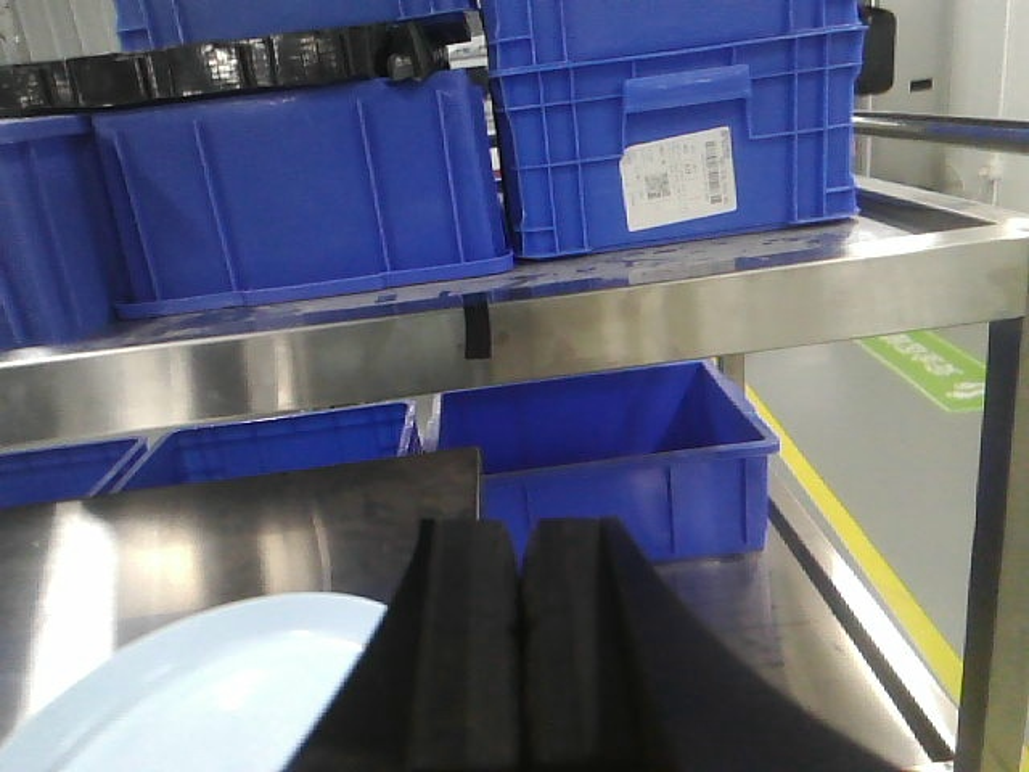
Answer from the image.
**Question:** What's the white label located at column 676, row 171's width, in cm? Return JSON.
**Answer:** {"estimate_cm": 9.8}

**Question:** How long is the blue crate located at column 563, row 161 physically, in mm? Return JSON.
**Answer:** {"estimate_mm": 302}

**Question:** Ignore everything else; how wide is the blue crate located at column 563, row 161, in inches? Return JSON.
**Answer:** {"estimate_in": 6.3}

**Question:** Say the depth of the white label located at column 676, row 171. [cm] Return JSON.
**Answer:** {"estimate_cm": 70.7}

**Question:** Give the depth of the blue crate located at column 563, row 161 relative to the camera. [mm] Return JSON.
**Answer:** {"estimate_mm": 697}

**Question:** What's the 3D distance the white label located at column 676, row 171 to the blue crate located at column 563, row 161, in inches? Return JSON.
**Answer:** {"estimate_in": 3.9}

